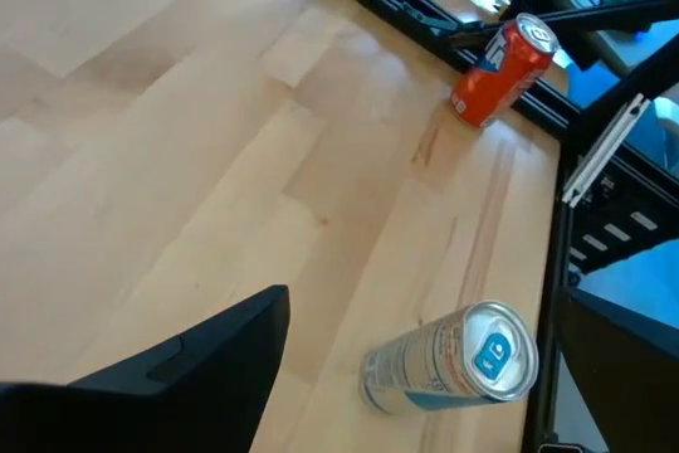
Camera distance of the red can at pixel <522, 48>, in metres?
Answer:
0.404 m.
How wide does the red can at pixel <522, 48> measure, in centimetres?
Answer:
5.8 cm.
